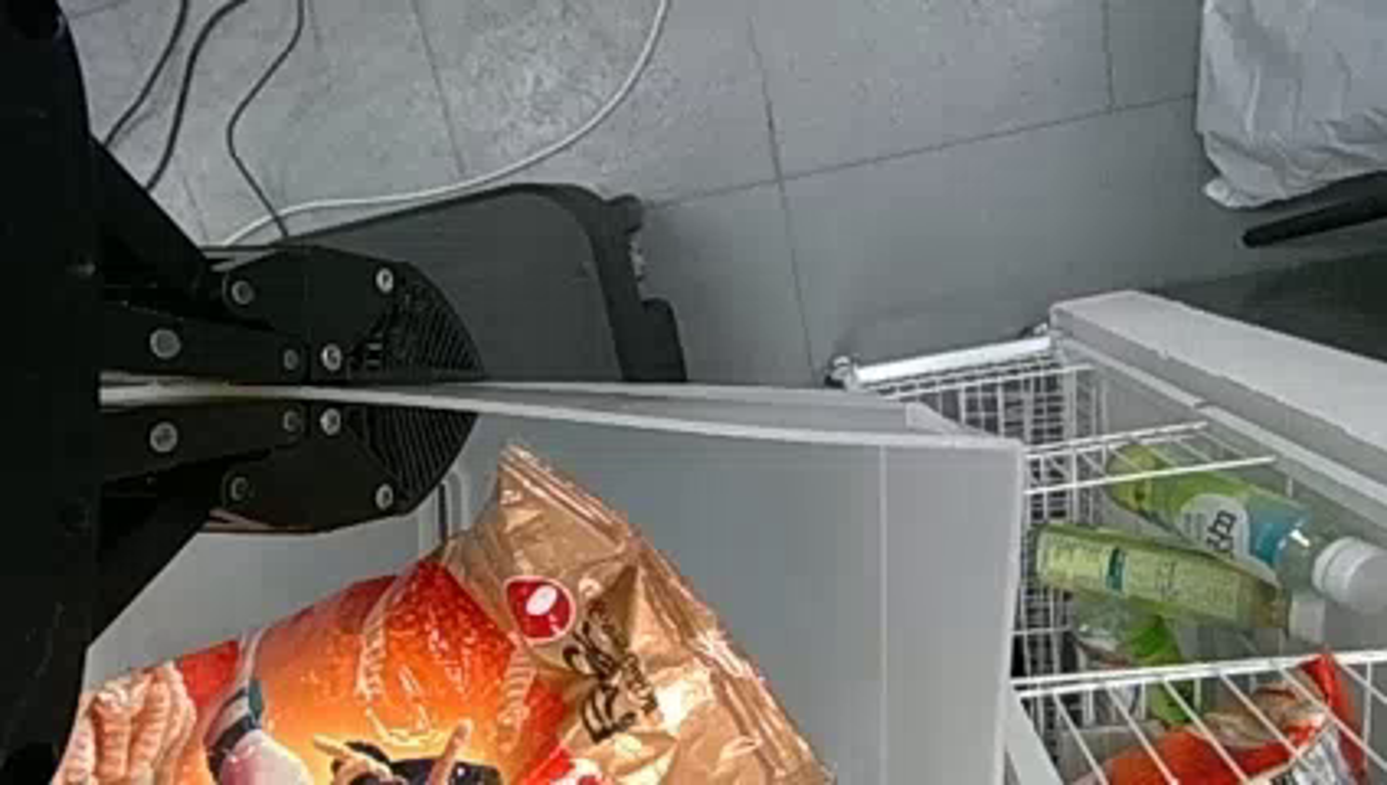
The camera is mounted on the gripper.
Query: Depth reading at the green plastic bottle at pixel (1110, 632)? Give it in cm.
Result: 55.6
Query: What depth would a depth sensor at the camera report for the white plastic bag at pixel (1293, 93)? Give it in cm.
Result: 67.9
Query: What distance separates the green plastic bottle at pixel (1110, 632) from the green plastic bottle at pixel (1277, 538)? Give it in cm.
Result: 16.2
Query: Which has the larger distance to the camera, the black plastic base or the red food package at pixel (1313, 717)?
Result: black plastic base
